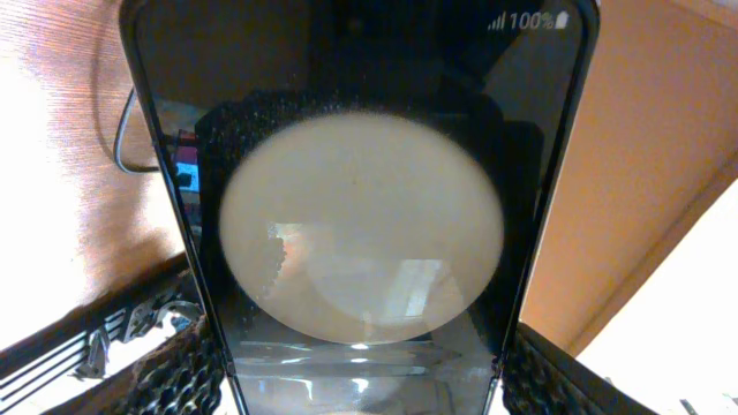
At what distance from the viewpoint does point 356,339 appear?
9.1cm

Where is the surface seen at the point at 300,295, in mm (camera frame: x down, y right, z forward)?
(20, -16, 85)

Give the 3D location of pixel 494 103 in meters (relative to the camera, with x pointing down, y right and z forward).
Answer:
(-0.018, 0.022, 0.065)

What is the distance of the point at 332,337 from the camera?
9.1cm

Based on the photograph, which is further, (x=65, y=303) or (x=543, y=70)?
(x=65, y=303)

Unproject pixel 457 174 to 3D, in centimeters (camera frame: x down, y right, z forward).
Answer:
(-0.6, 1.7, 7.1)

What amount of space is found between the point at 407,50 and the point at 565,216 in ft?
2.954

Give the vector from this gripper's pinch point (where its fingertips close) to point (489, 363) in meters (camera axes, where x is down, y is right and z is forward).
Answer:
(0.006, 0.032, 0.000)

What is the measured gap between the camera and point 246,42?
62 millimetres

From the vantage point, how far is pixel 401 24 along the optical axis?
0.198 ft

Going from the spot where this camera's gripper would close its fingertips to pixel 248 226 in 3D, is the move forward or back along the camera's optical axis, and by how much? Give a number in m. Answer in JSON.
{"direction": "back", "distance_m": 0.018}

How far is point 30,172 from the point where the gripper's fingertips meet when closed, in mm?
298

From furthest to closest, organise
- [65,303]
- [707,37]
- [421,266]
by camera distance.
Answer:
[707,37], [65,303], [421,266]

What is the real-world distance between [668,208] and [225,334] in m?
0.966

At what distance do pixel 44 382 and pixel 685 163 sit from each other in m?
1.091

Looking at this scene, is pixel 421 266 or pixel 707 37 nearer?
pixel 421 266

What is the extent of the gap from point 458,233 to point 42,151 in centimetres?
31.6

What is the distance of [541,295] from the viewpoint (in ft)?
2.979

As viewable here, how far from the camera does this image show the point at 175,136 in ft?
0.228

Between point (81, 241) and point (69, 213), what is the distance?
3.8 centimetres

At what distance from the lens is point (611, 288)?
2.808ft

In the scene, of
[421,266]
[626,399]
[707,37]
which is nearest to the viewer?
[626,399]

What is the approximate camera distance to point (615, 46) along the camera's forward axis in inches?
29.41

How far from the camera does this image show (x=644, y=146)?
2.539ft

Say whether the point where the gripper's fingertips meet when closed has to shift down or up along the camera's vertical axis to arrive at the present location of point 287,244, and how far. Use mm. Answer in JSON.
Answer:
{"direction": "up", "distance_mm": 26}

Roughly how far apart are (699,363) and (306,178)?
2.415 m

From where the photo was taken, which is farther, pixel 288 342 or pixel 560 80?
pixel 288 342
